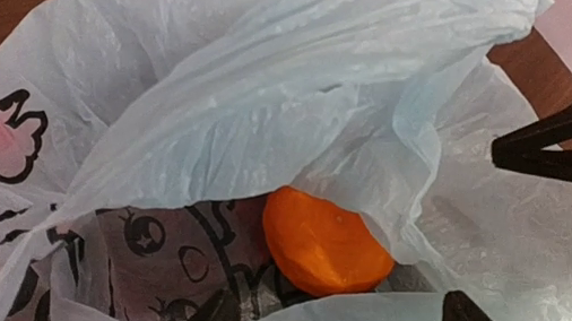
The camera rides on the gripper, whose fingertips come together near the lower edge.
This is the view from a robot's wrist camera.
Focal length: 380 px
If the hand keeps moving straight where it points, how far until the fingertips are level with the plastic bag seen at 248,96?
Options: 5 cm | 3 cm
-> 5 cm
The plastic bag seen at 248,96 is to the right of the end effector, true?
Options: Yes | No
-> No
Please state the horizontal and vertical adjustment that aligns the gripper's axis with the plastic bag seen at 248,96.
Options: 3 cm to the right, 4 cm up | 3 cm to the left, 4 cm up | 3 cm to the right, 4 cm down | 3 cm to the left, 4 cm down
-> 3 cm to the left, 4 cm up
